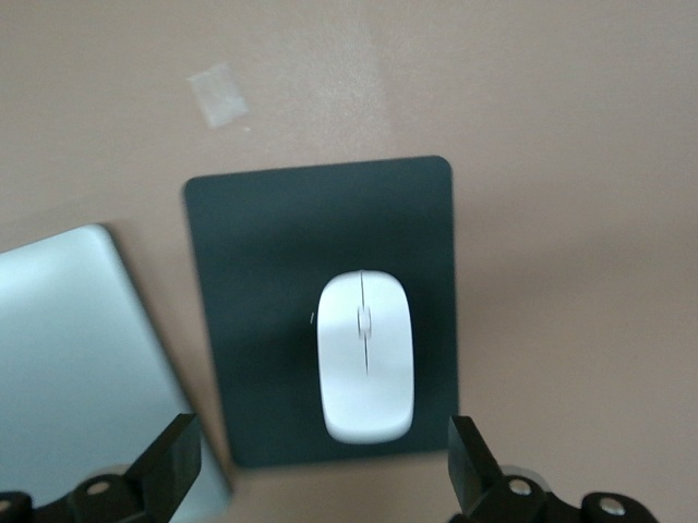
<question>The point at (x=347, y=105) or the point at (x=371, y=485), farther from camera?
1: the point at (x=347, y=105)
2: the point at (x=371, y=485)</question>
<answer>2</answer>
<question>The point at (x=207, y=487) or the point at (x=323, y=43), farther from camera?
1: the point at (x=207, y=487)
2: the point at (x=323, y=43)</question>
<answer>1</answer>
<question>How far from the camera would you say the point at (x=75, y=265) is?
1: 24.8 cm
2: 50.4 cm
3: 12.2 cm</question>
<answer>1</answer>
